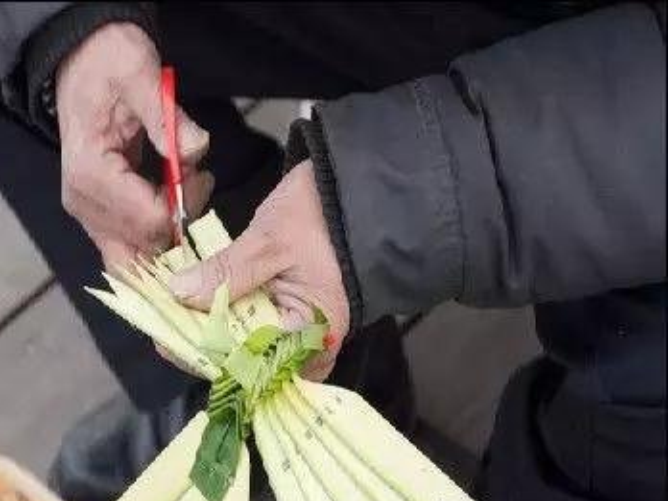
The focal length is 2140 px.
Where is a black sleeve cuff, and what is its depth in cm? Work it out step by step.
Position in the image: (331, 202)
Edge pixels: (302, 119), (357, 327)
Apparent size = sqrt((357 - 302)**2 + (327 - 119)**2) = 215 px
Actual size ~ 10.4 cm
Depth = focal length * actual size / apparent size = 2140 * 10.4 / 215 = 103.5 cm
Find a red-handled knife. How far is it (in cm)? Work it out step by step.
Position in the image: (173, 156)
Edge pixels: (166, 68), (181, 242)
Apparent size = sqrt((181 - 166)**2 + (242 - 68)**2) = 175 px
Actual size ~ 9.1 cm
Depth = focal length * actual size / apparent size = 2140 * 9.1 / 175 = 111.3 cm
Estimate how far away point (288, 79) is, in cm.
139.7
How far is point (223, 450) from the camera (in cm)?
92.9
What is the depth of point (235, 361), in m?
0.935
